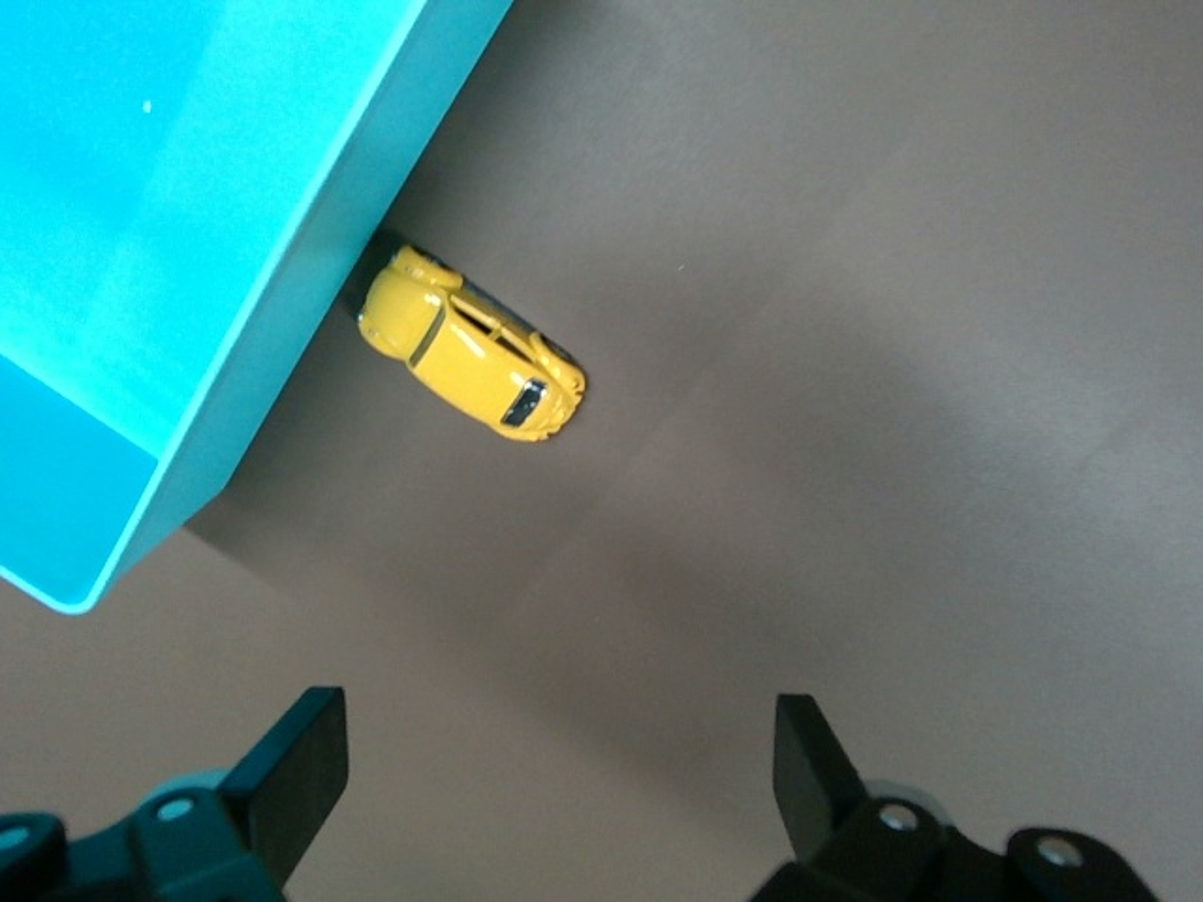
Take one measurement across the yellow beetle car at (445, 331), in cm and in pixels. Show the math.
Real size ≈ 10.3 cm
Endpoints: (374, 280), (566, 418)
Apparent size = sqrt((566 - 374)^2 + (418 - 280)^2) = 236 px
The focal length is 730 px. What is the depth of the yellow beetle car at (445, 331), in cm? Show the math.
Distance from the camera = focal length * real size / apparent size = 730 * 10.3 / 236 = 31.9 cm
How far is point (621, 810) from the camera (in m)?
0.43
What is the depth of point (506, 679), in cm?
40.4
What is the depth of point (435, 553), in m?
0.38
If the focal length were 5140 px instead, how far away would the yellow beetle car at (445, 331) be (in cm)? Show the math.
Distance from the camera = focal length * real size / apparent size = 5140 * 10.3 / 236 = 224.3 cm
